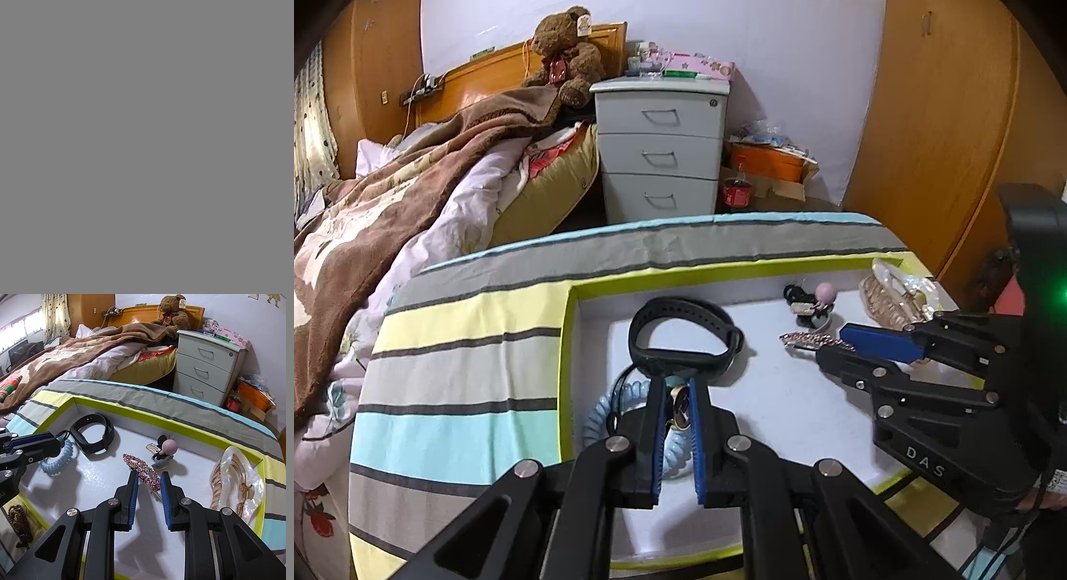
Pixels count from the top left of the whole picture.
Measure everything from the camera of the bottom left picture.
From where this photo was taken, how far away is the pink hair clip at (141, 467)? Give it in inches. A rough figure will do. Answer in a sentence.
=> The estimated depth of the pink hair clip at (141, 467) from the camera is 5 inches.
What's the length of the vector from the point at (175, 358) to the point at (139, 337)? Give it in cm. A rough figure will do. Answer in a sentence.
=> The actual distance between the point at (175, 358) and the point at (139, 337) is close to 29 centimeters.
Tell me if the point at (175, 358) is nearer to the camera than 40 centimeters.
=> nope
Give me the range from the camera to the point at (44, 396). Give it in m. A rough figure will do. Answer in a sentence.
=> The distance from the camera to the point at (44, 396) is 0.26 meters.
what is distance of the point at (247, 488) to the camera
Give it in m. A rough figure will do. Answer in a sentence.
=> The camera sees the point at (247, 488) at a depth of 0.09 meters.
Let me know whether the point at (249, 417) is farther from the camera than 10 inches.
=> yep
